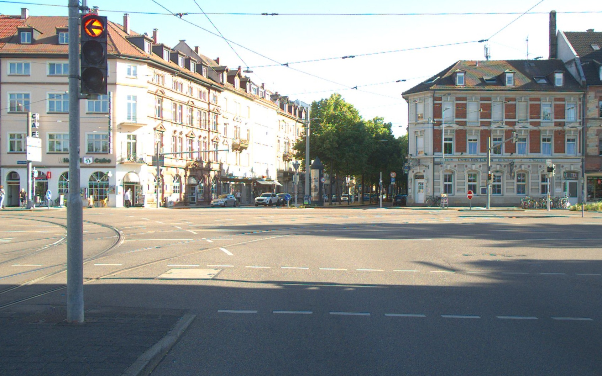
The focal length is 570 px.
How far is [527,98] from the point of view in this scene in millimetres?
57677

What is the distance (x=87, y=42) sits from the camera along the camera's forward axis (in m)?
6.14

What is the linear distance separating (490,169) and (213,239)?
46.7 metres

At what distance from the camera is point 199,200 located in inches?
2821

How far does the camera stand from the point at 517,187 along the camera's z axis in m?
61.7

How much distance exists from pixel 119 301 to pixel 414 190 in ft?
177

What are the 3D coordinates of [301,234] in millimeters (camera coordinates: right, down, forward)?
(21, 1404, 18042)

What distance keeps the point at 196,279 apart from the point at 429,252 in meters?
6.42

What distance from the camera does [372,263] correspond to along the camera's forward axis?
11.5m

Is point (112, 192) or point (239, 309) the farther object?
point (112, 192)

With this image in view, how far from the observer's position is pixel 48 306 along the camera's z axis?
704 centimetres

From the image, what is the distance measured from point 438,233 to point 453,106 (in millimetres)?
41194

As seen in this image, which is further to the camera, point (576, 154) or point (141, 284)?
point (576, 154)

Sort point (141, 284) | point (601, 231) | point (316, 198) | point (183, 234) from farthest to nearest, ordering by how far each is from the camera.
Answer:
point (316, 198)
point (601, 231)
point (183, 234)
point (141, 284)

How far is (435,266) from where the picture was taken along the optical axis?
11.4 metres

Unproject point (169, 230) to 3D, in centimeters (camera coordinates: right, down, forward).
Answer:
(-443, 138, 1955)

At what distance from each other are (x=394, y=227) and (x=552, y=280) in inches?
460

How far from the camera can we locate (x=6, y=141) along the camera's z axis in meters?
57.6

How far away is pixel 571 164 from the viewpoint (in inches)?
2264

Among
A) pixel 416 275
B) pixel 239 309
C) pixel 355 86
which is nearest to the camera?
pixel 239 309

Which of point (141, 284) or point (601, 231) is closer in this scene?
point (141, 284)

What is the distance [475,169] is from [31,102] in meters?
44.7

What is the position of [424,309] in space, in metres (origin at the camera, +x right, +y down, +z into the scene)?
(1.58, 1.49, 7.34)
